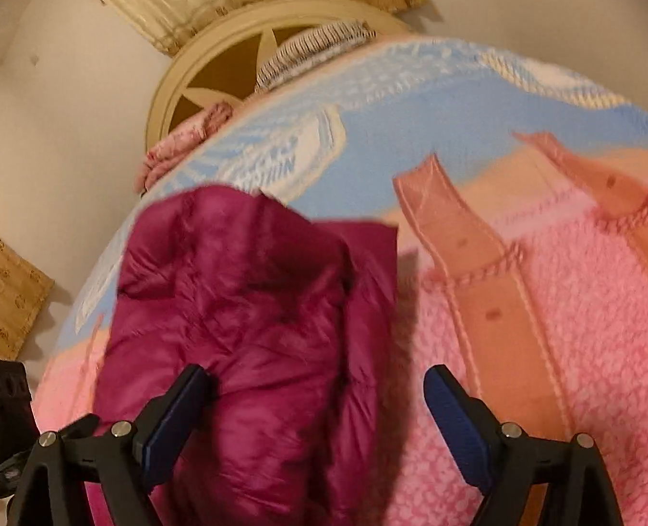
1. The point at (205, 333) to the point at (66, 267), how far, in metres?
Around 2.16 metres, point to point.
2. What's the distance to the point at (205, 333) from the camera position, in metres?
0.12 metres.
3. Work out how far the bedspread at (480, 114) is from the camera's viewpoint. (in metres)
0.27 metres from the camera.
